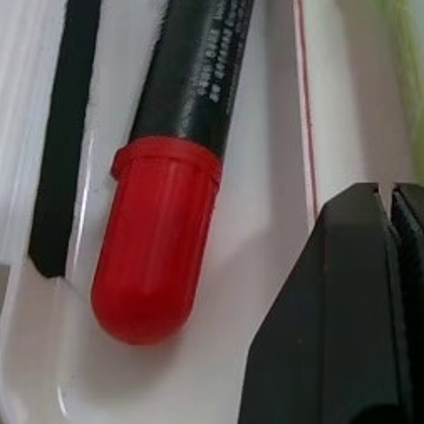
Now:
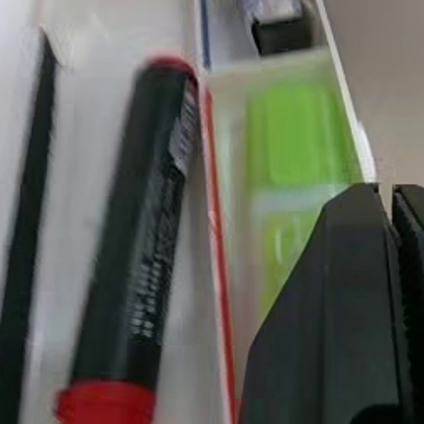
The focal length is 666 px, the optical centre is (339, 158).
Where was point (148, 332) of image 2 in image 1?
[215, 96]
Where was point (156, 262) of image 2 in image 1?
[227, 29]
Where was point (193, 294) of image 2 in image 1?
[263, 74]
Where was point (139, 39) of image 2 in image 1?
out of view
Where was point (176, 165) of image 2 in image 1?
out of view
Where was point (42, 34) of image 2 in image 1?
out of view
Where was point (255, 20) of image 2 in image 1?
out of view
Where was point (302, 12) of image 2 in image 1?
out of view
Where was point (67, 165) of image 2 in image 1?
out of view
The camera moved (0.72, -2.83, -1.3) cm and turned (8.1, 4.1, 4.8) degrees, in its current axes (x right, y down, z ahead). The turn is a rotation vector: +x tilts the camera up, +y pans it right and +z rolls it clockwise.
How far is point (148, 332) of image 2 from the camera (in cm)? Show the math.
Match in image 1: (215, 96)
Lens distortion: small
Corrected for the turn = (215, 96) rotated by (-8.1, -4.1, -4.8) degrees = (164, 203)
Disparity in y = 203 - 332 = -129 px
Pixels from centre = 203 - 158 = 45 px
Depth = (focal length × move down - pixels from centre × move ahead) / disparity = (666 × (-2.83) - 45 × (-1.3)) / (-129) = (-1884.78 - (-58.5)) / (-129) = -1826.28 / (-129) = 14.2 cm
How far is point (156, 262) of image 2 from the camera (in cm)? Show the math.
Match in image 1: (227, 29)
Lens distortion: small
Corrected for the turn = (227, 29) rotated by (-8.1, -4.1, -4.8) degrees = (173, 135)
Disparity in y = 135 - 262 = -127 px
Pixels from centre = 135 - 158 = -23 px
Depth = (focal length × move down - pixels from centre × move ahead) / disparity = (666 × (-2.83) - (-23) × (-1.3)) / (-127) = (-1884.78 - 29.9) / (-127) = -1914.68 / (-127) = 15.1 cm
